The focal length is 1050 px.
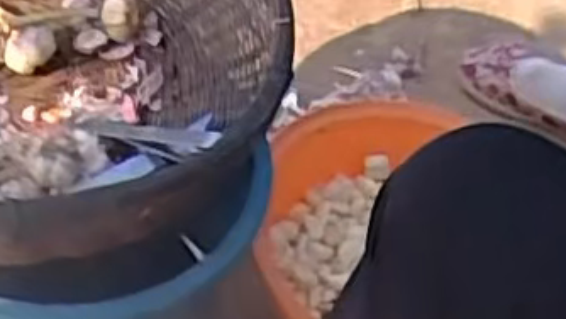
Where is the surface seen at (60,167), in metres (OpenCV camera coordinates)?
(-0.143, 0.005, 0.670)

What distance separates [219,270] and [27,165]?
14.4 cm

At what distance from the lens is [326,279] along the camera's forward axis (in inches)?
37.83

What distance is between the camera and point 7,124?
0.753m

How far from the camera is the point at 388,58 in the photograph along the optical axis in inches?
49.54

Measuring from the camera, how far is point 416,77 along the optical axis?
1235 mm

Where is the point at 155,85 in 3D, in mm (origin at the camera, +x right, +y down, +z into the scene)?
(-96, -55, 784)

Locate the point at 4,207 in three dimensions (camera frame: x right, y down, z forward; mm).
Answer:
(-151, 26, 565)

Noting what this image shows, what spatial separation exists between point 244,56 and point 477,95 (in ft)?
1.547

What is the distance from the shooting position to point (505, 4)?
1.289 metres

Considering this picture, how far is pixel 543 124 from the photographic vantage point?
46.00 inches

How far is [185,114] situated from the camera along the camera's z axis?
2.503 ft

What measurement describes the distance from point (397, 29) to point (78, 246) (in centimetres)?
74.8

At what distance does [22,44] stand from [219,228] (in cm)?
21.7

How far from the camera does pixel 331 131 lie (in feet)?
3.300

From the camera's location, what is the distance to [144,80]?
78.7 cm
